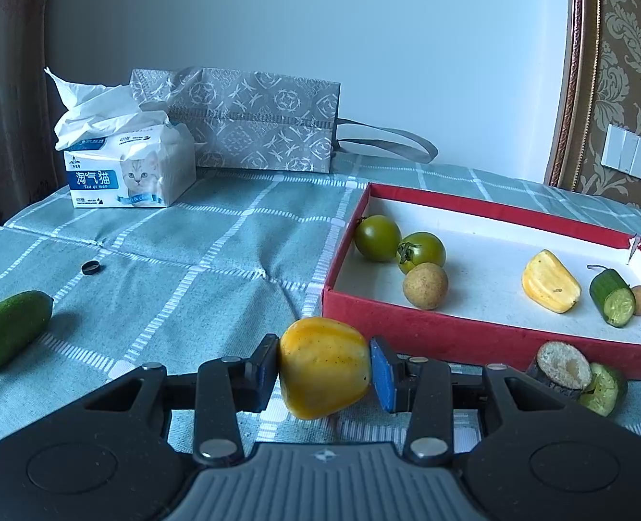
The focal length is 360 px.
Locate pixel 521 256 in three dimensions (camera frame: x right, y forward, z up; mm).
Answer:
(181, 289, 3)

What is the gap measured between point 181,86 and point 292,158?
0.177 meters

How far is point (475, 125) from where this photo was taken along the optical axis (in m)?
0.640

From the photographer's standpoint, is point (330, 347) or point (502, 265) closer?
point (330, 347)

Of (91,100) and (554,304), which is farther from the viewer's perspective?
(91,100)

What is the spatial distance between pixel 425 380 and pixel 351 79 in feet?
2.220

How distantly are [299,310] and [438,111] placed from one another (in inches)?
23.12

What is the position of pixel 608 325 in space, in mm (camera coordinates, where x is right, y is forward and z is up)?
(224, 210, -51)

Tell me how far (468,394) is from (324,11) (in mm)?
720

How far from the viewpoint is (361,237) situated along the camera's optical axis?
0.261 metres

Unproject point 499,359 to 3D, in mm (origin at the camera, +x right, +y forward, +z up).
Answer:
(95, 169, -53)

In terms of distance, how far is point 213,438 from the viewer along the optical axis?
6.3 centimetres

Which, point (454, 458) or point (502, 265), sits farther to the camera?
point (502, 265)

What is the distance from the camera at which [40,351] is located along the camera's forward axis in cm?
16.4

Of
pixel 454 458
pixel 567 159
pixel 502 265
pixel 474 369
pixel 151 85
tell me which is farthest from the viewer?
pixel 567 159

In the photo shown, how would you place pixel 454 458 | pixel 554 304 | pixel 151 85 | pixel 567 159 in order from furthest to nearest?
pixel 567 159 → pixel 151 85 → pixel 554 304 → pixel 454 458

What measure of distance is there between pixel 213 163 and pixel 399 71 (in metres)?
0.425

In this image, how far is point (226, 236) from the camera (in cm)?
29.8

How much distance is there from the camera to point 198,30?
0.625 metres

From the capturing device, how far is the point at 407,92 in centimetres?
63.5

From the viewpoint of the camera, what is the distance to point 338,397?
5.15 inches

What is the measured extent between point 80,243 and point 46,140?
0.791 m

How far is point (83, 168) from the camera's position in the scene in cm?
31.3
